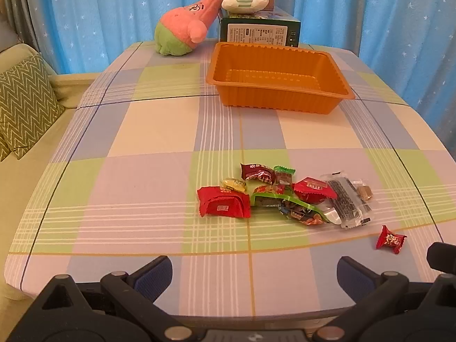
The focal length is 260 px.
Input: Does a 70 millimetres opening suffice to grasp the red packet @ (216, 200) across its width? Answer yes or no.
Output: Yes
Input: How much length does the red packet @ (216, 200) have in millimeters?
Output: 60
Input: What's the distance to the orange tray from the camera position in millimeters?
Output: 563
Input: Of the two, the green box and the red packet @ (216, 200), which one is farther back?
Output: green box
